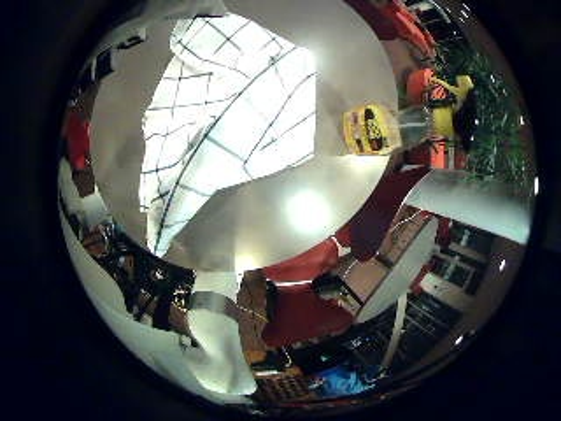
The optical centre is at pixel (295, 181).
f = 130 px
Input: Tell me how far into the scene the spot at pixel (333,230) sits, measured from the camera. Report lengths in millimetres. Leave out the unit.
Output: 286
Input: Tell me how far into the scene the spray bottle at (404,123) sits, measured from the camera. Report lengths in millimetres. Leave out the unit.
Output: 145
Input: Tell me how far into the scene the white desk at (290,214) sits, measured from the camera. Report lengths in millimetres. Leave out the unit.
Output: 246
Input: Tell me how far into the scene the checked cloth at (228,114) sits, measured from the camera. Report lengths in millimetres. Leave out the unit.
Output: 121
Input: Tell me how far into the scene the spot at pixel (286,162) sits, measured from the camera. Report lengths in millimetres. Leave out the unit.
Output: 213
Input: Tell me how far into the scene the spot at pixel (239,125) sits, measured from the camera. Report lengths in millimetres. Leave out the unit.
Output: 133
